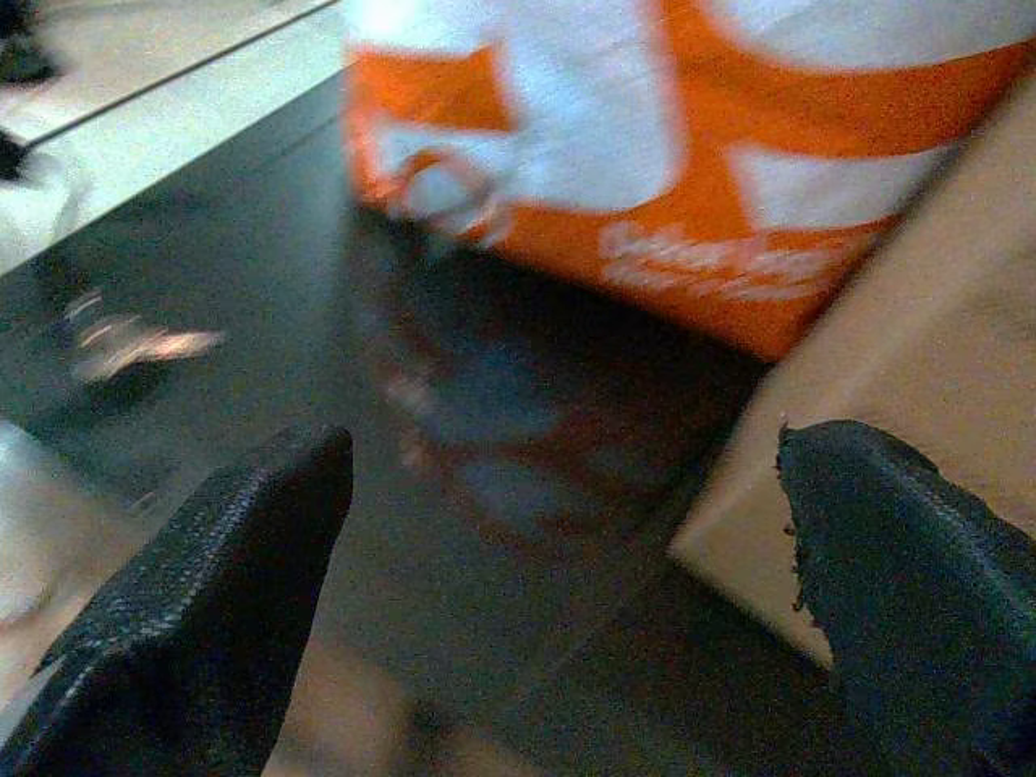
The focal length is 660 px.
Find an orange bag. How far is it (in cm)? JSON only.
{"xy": [700, 161], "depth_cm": 25.7}
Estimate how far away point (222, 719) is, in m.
0.063
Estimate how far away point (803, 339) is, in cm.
29.7
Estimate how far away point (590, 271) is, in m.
0.325
